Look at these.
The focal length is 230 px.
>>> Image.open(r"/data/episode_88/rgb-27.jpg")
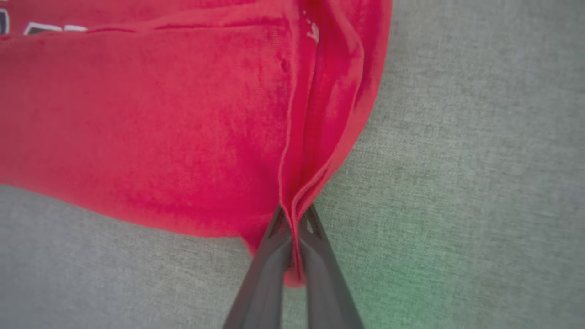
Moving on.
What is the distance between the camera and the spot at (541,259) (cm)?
8.7
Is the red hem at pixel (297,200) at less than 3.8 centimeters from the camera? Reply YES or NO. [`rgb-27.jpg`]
NO
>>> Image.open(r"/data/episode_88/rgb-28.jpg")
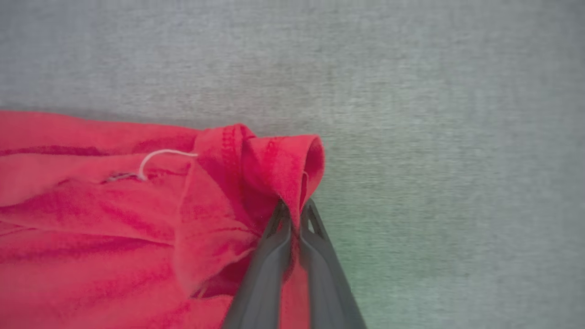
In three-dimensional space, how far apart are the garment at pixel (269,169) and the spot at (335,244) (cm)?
5.0
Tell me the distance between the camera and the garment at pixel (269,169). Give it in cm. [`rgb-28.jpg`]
9.5
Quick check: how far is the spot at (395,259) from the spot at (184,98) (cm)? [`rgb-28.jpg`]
13.0
